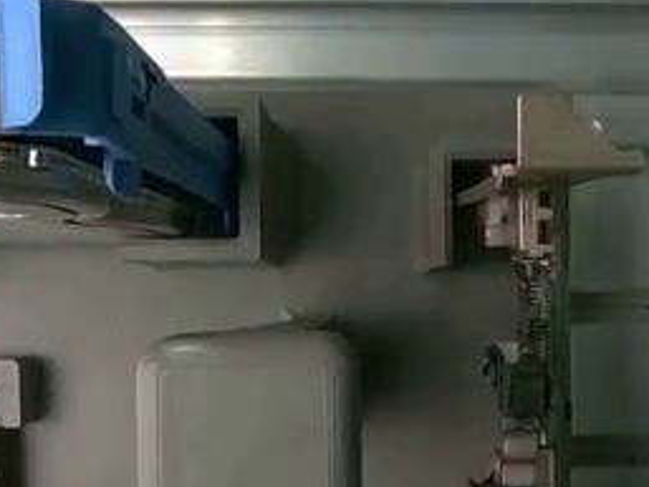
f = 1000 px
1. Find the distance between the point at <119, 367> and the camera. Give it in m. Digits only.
0.270
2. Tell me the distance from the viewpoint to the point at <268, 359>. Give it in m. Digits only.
0.128
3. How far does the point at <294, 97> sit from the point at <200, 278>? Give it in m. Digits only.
0.055
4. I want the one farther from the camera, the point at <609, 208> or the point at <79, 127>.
point at <609, 208>
